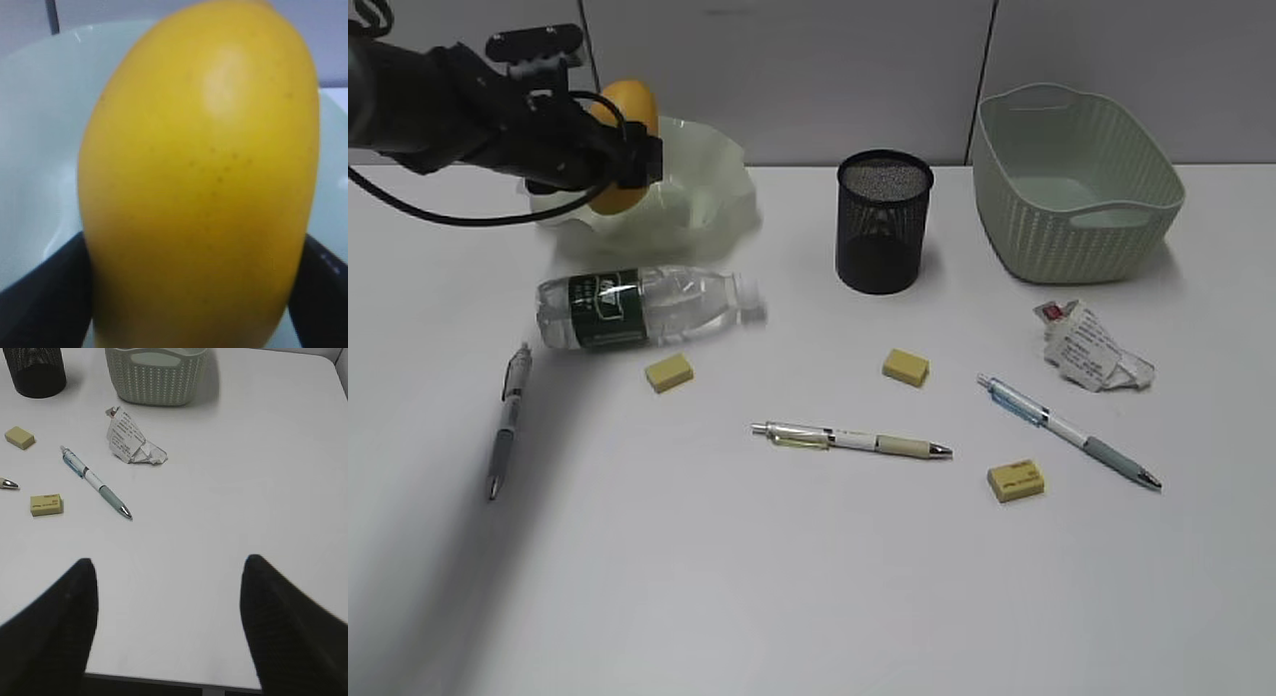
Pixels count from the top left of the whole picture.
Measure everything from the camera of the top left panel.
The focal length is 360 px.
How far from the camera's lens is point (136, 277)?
87 millimetres

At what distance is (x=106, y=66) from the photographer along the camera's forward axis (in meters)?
0.203

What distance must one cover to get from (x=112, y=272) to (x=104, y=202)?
0.019 m

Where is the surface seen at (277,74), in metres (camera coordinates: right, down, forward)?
(0.022, -0.021, 0.075)

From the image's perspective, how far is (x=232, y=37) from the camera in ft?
0.247

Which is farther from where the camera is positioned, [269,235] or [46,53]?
[46,53]

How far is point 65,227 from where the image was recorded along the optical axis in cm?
19.1

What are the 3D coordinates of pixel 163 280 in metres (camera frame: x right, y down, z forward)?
(-0.002, 0.025, 0.084)

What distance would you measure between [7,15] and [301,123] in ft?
0.719

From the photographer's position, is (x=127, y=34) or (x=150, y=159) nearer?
(x=150, y=159)

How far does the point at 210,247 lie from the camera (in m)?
0.080

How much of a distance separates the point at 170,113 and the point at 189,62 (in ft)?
0.038

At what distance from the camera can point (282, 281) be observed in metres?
0.092

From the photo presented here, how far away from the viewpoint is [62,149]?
19.3 centimetres

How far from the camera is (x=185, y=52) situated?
0.076 metres
